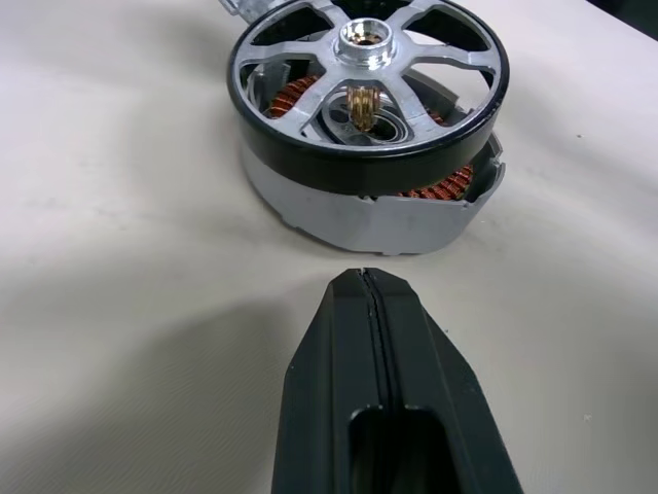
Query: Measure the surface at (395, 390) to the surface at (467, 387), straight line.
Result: around 0.5 inches
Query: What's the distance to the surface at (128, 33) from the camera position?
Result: around 6.9 inches
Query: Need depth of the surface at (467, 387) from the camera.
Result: around 2.4 inches
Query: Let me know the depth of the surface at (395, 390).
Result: around 2.3 inches
